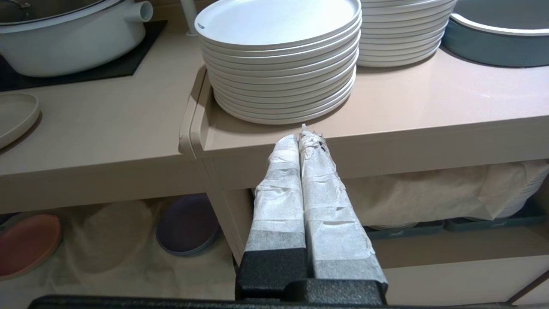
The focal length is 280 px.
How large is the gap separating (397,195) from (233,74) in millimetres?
490

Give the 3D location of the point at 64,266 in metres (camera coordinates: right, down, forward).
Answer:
(-0.594, 0.309, 0.766)

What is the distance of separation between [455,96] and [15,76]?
3.025 ft

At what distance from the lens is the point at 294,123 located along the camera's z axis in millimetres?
410

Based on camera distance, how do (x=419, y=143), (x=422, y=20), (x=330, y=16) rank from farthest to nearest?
(x=422, y=20), (x=419, y=143), (x=330, y=16)

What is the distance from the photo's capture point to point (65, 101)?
0.541m

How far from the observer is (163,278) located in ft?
2.394

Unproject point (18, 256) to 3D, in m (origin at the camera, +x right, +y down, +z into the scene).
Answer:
(-0.745, 0.289, 0.791)

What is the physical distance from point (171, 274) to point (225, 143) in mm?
512

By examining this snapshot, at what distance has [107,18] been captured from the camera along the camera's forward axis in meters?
0.595

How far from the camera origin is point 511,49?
443mm

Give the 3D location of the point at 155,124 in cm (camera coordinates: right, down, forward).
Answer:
(-19.5, -5.2, 44.8)

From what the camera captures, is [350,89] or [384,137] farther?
[350,89]

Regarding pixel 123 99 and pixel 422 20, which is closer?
pixel 422 20

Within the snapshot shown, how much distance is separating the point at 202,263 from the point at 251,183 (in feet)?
1.274

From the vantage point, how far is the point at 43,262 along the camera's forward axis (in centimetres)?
77.4

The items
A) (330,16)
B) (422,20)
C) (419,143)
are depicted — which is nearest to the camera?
(330,16)

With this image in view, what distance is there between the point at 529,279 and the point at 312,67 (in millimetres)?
1002

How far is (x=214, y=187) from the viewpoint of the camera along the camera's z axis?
463 mm

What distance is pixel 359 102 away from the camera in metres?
0.434

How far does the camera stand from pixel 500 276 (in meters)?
0.805

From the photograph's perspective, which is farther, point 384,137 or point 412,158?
point 412,158

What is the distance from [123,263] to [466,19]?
94.0 centimetres
